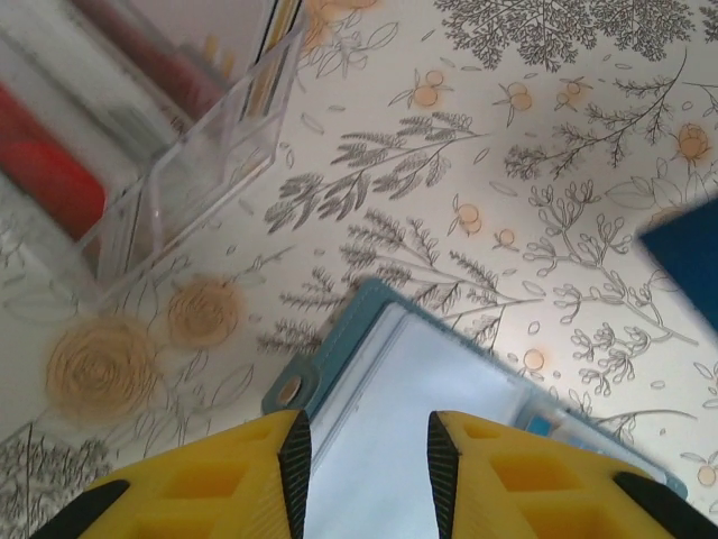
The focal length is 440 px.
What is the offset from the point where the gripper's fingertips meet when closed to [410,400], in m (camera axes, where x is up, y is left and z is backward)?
(-0.018, -0.017, -0.081)

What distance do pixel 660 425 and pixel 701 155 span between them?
13.6 cm

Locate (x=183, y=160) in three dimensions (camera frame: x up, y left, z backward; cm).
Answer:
(3.5, 5.8, -13.9)

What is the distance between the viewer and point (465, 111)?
8.15 inches

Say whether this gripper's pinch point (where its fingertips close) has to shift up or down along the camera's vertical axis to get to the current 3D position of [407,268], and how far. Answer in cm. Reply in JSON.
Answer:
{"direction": "up", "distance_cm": 3.5}

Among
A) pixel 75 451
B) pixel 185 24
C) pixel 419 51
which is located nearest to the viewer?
pixel 185 24

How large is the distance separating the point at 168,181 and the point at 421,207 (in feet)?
0.340

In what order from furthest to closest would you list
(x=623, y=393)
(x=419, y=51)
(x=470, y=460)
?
(x=419, y=51)
(x=623, y=393)
(x=470, y=460)

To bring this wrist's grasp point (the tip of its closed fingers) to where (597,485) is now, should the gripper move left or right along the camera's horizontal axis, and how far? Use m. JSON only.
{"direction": "right", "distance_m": 0.030}

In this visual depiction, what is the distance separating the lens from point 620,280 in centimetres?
20.0

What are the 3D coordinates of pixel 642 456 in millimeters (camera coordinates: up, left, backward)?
(-79, -119, -184)

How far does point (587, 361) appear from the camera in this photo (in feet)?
0.623

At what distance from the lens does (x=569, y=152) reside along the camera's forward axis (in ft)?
0.688

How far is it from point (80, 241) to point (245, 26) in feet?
0.269

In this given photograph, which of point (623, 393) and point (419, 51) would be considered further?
point (419, 51)

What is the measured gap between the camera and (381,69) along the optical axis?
0.675 ft

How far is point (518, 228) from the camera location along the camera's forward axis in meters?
0.198

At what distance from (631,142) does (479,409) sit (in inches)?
6.01

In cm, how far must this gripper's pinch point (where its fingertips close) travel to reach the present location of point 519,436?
3.2

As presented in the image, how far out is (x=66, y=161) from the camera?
12.7cm

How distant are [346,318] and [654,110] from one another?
0.192 metres

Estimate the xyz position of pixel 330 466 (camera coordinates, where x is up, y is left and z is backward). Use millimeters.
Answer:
(-76, 13, -168)

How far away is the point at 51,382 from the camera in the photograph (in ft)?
0.529

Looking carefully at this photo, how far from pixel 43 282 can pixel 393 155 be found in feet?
0.498

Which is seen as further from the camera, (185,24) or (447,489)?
(185,24)

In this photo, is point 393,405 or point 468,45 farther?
point 468,45

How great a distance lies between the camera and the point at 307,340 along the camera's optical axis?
0.579ft
